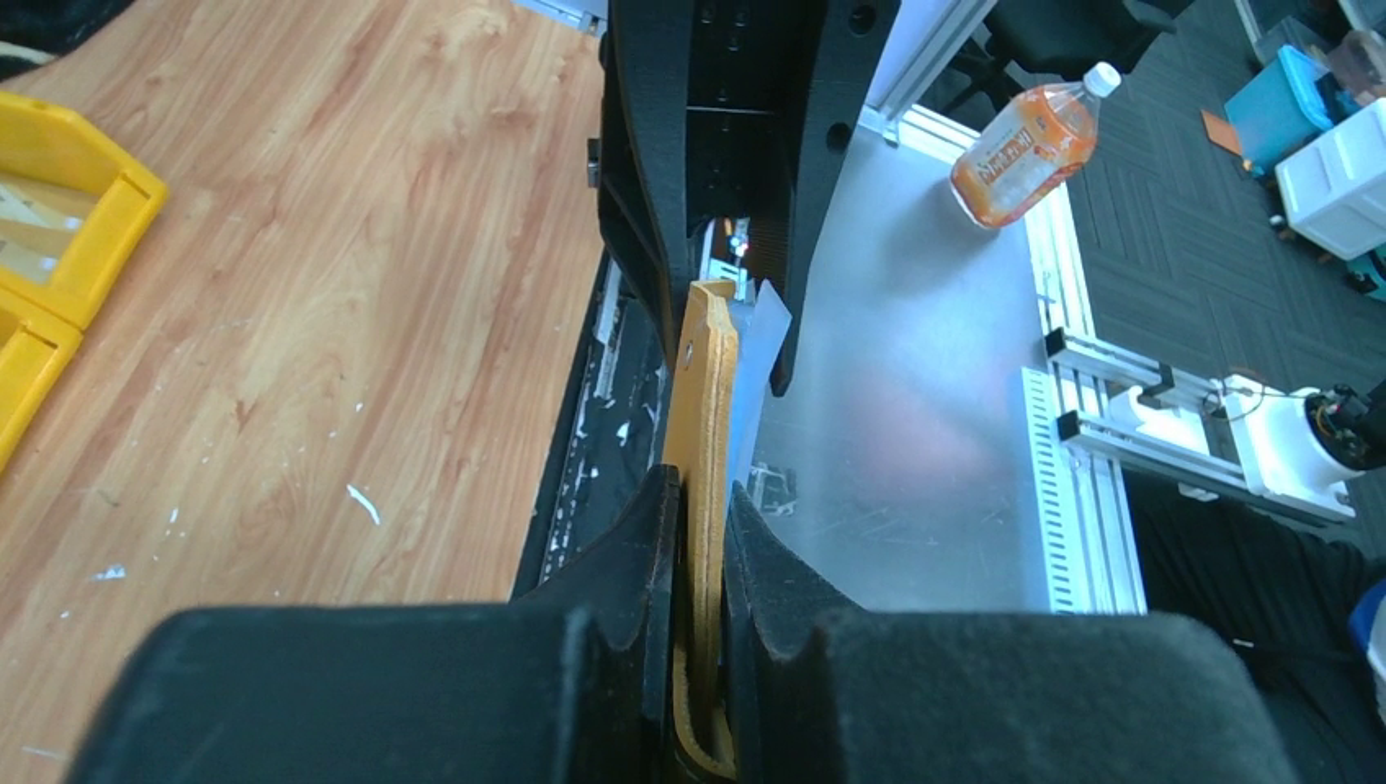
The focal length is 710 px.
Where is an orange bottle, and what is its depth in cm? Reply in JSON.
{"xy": [1037, 142], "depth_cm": 75.6}
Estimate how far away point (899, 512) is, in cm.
63.7
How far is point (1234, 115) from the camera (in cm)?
352.5
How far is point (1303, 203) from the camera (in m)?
3.108
